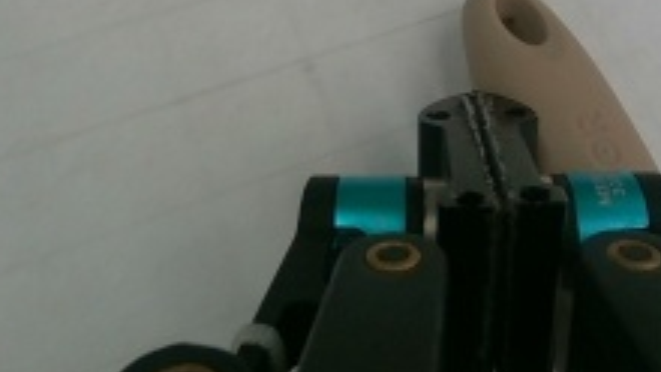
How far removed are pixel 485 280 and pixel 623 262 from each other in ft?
0.053

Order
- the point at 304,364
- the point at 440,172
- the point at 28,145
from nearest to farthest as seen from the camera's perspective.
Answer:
the point at 304,364, the point at 440,172, the point at 28,145

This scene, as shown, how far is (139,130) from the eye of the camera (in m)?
0.114

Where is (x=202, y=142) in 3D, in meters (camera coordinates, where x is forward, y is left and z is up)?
(0.113, 0.021, 0.008)

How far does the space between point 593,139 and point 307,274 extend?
4.6 cm

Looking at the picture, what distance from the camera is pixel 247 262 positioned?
4.15 inches

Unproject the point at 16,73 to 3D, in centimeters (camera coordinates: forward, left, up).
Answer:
(11.9, 5.4, 2.0)

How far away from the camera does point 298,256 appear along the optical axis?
0.257ft

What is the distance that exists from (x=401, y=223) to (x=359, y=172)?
30 mm

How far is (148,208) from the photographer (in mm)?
109

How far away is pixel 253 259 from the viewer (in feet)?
0.346

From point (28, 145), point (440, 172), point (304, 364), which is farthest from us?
point (28, 145)

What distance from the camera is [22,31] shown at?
0.122 meters

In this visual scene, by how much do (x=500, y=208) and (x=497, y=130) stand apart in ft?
0.049

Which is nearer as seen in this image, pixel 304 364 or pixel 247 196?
pixel 304 364

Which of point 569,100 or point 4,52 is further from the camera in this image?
point 4,52

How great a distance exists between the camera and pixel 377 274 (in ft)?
0.217

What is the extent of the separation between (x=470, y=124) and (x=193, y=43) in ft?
0.185

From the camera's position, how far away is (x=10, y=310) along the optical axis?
0.106 metres

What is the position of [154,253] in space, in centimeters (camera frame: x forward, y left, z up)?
(10.7, 2.7, -1.0)

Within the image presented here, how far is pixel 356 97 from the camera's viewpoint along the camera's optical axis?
0.114m

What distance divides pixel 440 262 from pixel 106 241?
0.201ft

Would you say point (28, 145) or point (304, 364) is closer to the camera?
point (304, 364)
